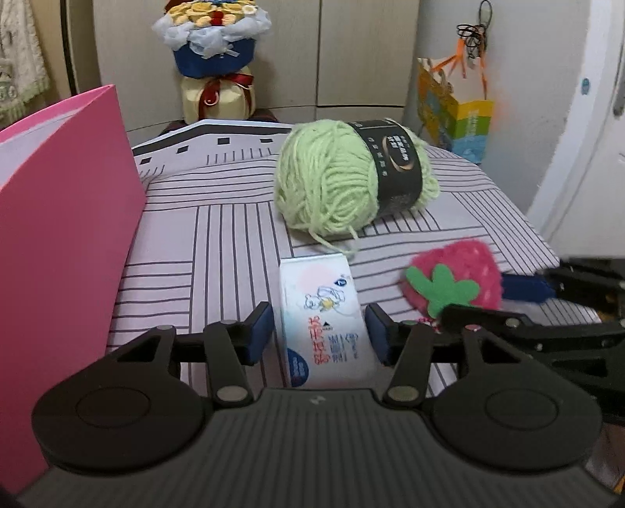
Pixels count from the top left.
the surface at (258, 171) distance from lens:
0.282 m
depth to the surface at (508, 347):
0.073 m
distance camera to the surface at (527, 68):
0.421 m
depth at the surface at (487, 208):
0.275 m
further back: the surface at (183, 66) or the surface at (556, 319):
the surface at (183, 66)
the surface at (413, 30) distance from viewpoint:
0.776 m
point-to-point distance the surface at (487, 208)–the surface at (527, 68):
0.463 m
